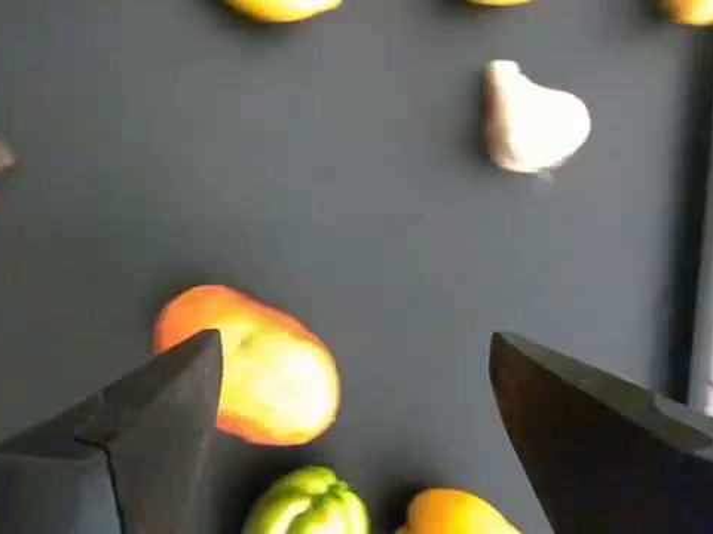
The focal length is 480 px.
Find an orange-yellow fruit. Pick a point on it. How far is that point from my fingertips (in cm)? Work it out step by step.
Where the fingertips would meet: at (361, 352), depth ≈ 10.9 cm
Orange-yellow fruit: at (248, 365), depth ≈ 19.8 cm
Ahead = object depth − fingertip depth = 19.8 − 10.9 = 8.9 cm
Right of the fingertips ≈ -3.8 cm
Down from the fingertips ≈ 2.1 cm
Distance = √(ahead² + right² + down²) = √(8.9² + (-3.8)² + 2.1²) = 9.9 cm
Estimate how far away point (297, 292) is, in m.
0.264
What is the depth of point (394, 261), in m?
0.279
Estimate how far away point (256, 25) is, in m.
0.237
